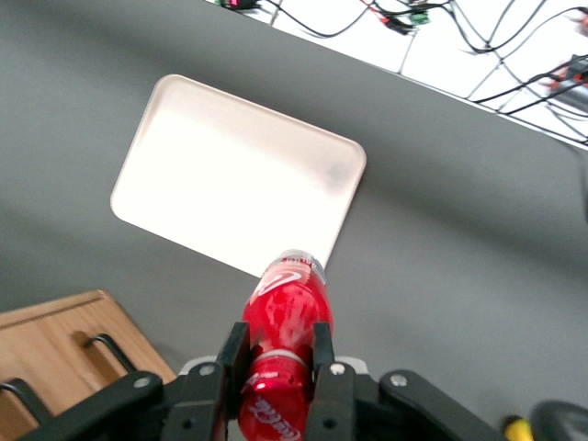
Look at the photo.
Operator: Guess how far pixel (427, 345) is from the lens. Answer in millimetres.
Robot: It's about 578 mm away.
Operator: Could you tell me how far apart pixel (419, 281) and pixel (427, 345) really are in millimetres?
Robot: roughly 106 mm
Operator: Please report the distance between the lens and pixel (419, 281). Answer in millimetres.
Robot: Roughly 581 mm from the viewpoint.
